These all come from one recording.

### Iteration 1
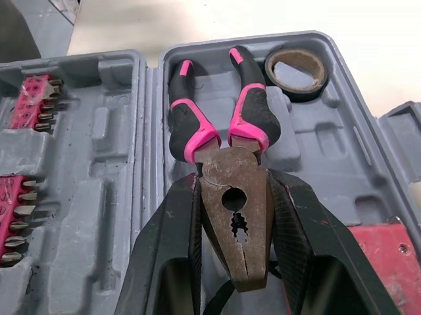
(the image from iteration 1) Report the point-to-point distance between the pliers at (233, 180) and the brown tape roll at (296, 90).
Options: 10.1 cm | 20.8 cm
10.1 cm
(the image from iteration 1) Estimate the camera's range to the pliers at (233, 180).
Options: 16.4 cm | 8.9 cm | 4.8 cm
8.9 cm

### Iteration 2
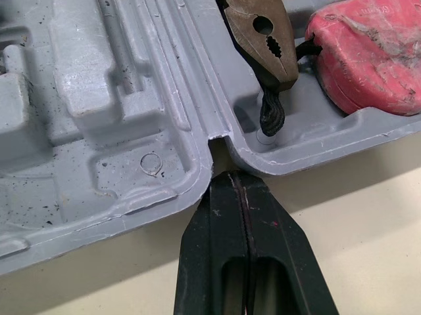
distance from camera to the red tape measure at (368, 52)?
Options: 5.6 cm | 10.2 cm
10.2 cm
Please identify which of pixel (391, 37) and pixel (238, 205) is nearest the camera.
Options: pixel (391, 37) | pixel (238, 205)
pixel (238, 205)
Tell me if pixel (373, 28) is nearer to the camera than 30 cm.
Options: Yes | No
Yes
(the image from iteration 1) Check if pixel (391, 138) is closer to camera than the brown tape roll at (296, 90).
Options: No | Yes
Yes
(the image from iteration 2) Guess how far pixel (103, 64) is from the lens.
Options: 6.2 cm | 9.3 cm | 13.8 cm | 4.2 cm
9.3 cm
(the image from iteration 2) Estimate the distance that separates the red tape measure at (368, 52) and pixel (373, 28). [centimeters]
1.4 cm
